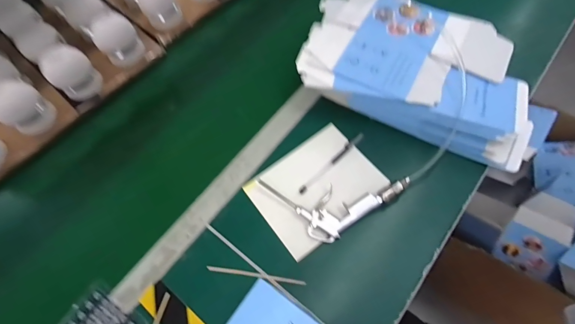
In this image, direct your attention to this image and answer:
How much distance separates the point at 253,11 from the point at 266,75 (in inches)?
6.94

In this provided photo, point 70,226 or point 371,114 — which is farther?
point 70,226

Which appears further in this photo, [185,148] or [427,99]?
[185,148]

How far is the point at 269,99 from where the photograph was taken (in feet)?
3.223

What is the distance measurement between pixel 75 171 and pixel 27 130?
5.86 inches

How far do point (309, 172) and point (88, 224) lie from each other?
55.2 centimetres

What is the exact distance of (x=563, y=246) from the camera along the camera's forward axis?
0.605 meters

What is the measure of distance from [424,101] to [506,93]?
5.23 inches

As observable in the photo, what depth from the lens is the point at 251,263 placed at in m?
0.483

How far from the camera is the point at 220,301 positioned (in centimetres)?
46.7

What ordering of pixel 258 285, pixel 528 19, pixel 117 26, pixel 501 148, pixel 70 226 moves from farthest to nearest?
1. pixel 528 19
2. pixel 70 226
3. pixel 117 26
4. pixel 501 148
5. pixel 258 285

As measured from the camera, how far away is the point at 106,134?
0.794 metres

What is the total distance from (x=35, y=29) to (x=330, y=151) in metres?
0.651

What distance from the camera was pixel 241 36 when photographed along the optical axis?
0.900 metres

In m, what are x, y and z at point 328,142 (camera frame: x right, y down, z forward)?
(0.070, -0.033, 0.544)

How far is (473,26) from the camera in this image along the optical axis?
54.9 centimetres

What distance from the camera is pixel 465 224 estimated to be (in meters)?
0.650

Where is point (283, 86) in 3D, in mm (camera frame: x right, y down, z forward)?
(-12, -228, 972)

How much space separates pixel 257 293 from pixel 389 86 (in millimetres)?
349

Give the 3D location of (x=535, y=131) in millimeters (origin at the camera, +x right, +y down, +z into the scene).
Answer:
(592, -72, 749)

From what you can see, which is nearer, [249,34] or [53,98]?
[53,98]

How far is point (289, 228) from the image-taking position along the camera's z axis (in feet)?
1.621

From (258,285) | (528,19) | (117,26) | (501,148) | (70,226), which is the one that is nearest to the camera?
(258,285)
